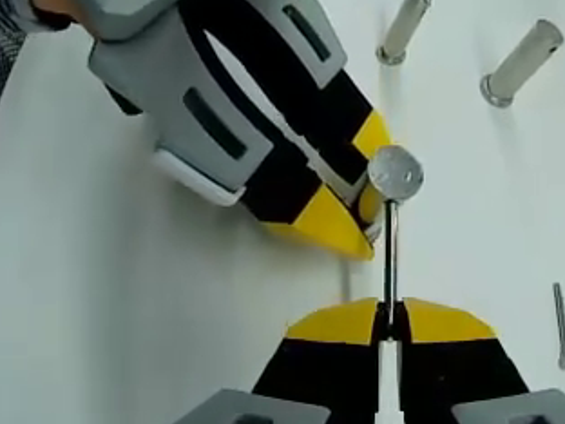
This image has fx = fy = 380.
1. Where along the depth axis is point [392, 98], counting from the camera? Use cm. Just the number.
20.8
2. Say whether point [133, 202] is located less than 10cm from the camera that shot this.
Nope.
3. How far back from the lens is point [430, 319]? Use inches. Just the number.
3.9
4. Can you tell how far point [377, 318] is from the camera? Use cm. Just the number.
10.3
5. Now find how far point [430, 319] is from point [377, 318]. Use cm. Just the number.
1.5
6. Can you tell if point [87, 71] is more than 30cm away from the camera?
Nope.
